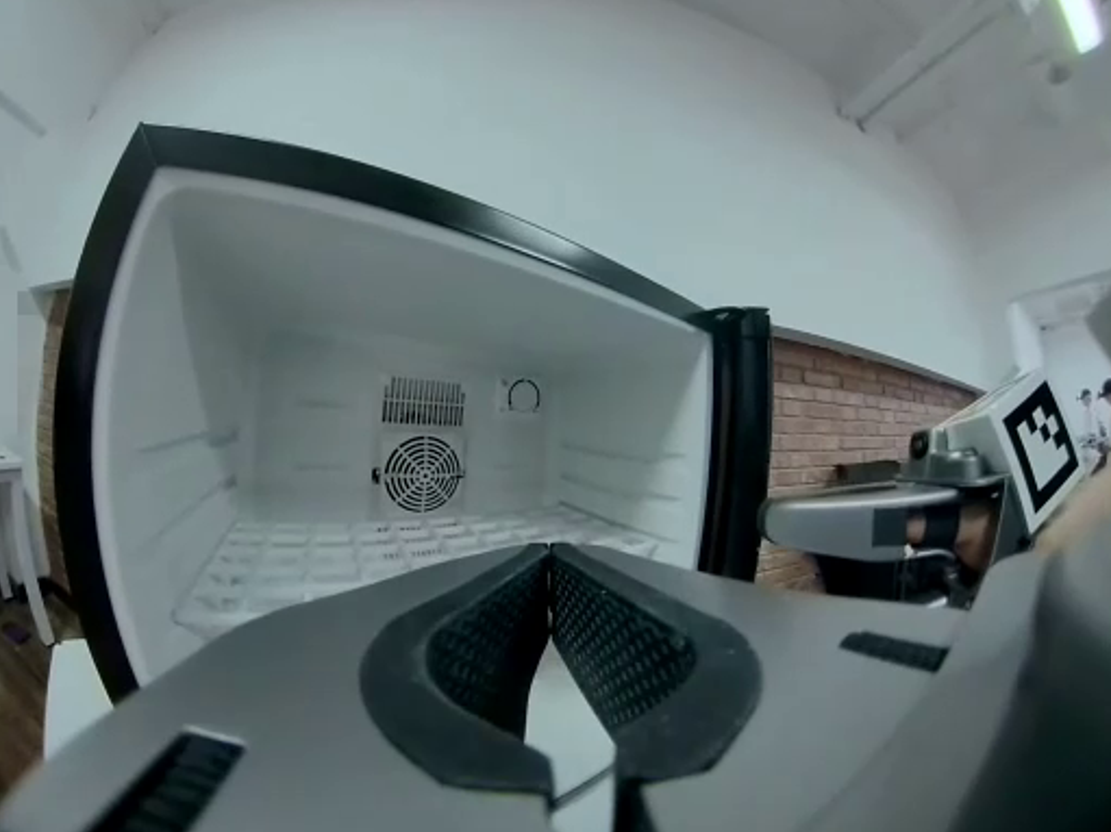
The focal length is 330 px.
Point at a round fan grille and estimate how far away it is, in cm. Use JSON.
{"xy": [425, 474], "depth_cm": 32.0}
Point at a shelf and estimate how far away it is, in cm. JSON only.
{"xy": [331, 548], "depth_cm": 21.4}
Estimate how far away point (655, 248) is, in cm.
76.8
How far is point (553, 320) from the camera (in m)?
0.240
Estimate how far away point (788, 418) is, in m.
0.949
